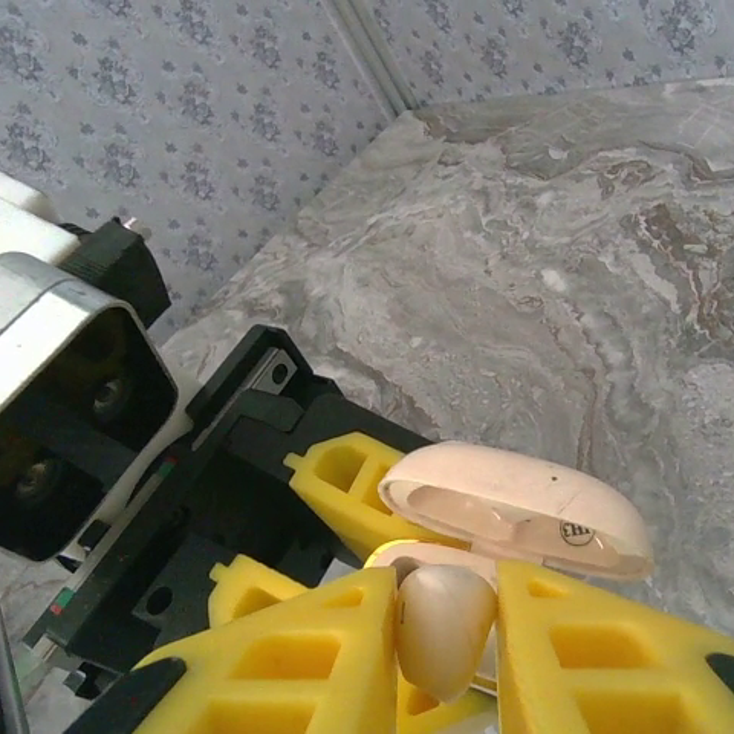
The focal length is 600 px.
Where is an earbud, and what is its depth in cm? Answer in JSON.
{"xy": [445, 603], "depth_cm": 8.6}
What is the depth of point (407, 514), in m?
0.120
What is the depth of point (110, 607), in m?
0.131
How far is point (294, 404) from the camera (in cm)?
15.2
